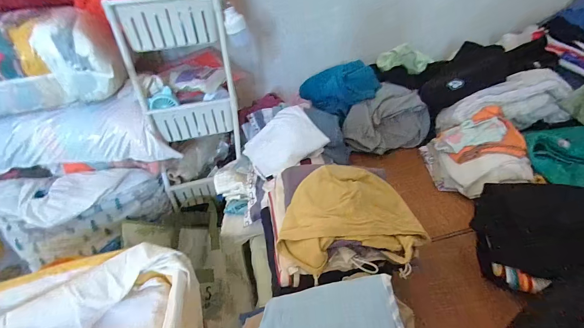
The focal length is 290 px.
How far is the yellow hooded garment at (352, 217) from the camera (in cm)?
58.0
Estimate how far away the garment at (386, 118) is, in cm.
103.7
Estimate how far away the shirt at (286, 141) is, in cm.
88.4
